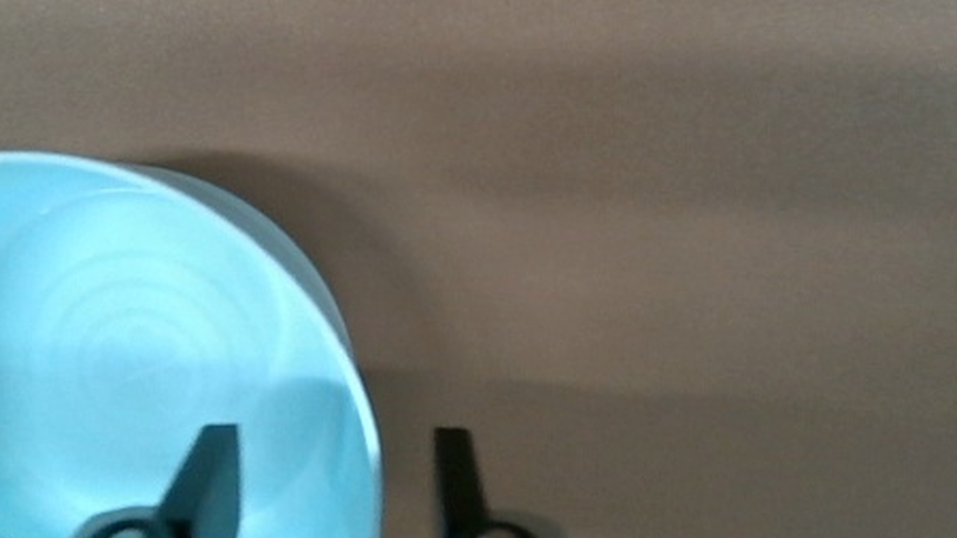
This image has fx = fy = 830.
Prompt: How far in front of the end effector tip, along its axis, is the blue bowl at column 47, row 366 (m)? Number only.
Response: 0.023

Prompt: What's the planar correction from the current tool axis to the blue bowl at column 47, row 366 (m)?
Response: 0.067 left, 0.014 up

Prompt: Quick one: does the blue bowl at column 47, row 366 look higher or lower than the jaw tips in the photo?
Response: higher

